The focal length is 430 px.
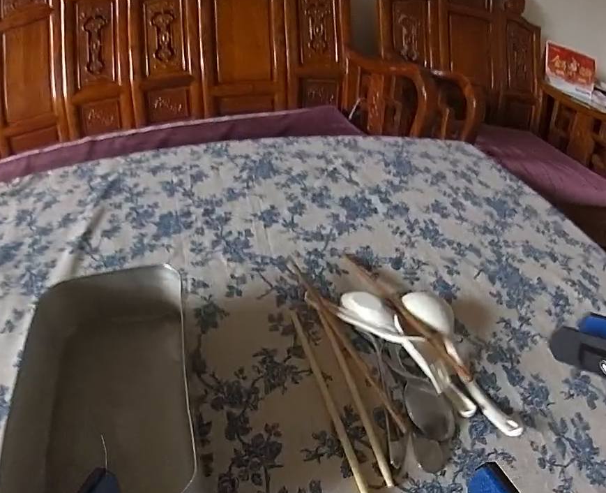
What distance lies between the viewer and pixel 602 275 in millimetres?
478

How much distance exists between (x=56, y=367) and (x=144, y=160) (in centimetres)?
46.5

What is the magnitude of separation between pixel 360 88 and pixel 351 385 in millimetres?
1148

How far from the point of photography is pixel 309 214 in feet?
1.750

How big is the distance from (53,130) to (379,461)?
4.597ft

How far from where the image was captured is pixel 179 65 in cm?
125.2

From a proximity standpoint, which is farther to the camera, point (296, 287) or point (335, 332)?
point (296, 287)

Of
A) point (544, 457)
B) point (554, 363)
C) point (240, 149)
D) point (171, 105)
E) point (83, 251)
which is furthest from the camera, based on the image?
point (171, 105)

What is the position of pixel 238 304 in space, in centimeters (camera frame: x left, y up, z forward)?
(5.9, -5.1, 38.3)

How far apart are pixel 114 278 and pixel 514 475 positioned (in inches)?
13.71

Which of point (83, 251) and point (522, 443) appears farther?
point (83, 251)

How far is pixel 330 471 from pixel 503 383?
169 mm

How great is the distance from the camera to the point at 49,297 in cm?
31.0

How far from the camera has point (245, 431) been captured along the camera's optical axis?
0.269 metres

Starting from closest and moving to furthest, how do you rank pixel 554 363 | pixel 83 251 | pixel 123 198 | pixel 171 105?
pixel 554 363
pixel 83 251
pixel 123 198
pixel 171 105

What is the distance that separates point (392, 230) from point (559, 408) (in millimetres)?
283

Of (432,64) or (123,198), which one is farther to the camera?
(432,64)

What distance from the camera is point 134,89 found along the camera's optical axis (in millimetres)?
1237

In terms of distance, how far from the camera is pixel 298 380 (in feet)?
1.018

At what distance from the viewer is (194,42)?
1237 mm

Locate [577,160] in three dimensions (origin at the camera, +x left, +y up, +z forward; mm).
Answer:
(-984, 371, 1326)

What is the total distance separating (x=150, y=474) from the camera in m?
0.235

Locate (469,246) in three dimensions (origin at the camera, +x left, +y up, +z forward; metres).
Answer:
(-0.200, 0.006, 0.494)
